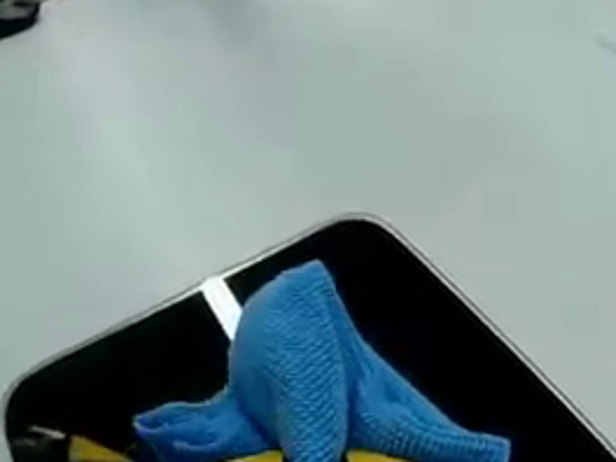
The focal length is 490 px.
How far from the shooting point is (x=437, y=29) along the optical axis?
1.097 feet

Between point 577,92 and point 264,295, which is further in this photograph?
point 577,92

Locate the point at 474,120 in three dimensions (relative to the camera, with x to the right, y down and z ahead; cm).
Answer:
(8.9, -5.9, 24.8)

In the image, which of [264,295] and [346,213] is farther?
[346,213]

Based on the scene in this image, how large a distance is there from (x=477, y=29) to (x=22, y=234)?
1.085 ft

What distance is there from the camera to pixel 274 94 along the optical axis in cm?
27.4

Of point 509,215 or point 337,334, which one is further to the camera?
point 509,215

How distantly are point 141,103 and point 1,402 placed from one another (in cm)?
19.5

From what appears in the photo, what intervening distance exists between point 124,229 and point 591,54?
13.30 inches

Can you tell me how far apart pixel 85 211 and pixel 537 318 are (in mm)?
199

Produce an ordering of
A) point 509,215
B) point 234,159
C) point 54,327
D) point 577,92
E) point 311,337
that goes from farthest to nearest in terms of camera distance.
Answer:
point 577,92
point 234,159
point 509,215
point 54,327
point 311,337

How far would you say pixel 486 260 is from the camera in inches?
7.17

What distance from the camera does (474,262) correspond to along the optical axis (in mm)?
182

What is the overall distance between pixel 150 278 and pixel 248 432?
87 mm

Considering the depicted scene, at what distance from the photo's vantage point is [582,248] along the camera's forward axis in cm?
18.2

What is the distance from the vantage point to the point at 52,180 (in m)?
0.23

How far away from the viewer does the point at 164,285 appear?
0.594 feet

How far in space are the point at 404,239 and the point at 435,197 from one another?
36 millimetres

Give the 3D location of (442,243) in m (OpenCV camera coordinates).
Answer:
(0.053, 0.005, 0.189)

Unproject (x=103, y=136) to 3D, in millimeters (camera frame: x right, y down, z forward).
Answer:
(-115, -54, 259)

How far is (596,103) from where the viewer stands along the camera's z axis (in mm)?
261

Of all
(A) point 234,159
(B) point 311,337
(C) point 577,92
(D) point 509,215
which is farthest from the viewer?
(C) point 577,92

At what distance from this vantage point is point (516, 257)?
182 millimetres
